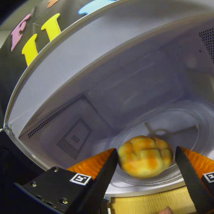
<question>For the log: distance between the point at (128, 137) and the point at (85, 162)? Measure in cm.</question>
<answer>about 17.1 centimeters</answer>
<question>depth from camera for the point at (128, 137)
Measure in cm.</question>
<answer>about 26.7 centimeters</answer>
<question>Measure the straight-line distance from the point at (131, 103) to the point at (201, 132). Measure in cm.</question>
<answer>about 20.6 centimeters</answer>
<question>Determine whether the point at (85, 162) or the point at (135, 76) is closer to the camera.</question>
<answer>the point at (85, 162)</answer>
